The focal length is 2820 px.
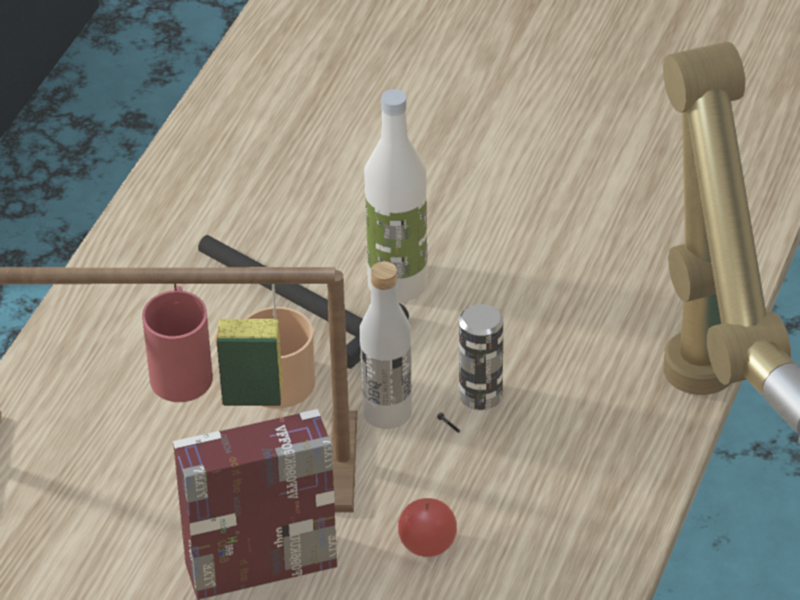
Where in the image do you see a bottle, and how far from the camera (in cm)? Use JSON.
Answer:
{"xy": [397, 202], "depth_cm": 344.3}

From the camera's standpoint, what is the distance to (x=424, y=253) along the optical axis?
138.96 inches

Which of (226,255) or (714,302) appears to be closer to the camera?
(714,302)

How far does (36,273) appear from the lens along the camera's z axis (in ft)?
10.311

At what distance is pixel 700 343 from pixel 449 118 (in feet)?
1.984

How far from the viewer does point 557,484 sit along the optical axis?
332.1 cm

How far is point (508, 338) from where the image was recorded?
11.499 ft

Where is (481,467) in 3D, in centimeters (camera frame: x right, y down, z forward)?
(9.7, 19.9, 334.3)

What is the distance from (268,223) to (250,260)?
105 millimetres

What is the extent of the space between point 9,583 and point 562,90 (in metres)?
1.112

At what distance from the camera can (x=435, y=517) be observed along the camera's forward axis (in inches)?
126.08

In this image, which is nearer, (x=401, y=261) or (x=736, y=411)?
(x=401, y=261)

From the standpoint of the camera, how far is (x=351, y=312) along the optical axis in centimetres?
351.0

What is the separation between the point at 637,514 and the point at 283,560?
16.58 inches

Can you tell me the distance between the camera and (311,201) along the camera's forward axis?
3.702 metres

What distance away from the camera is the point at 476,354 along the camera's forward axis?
3.344 metres

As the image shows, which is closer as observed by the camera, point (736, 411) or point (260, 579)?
point (260, 579)

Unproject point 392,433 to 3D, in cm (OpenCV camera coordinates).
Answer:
(-0.9, 16.1, 338.7)
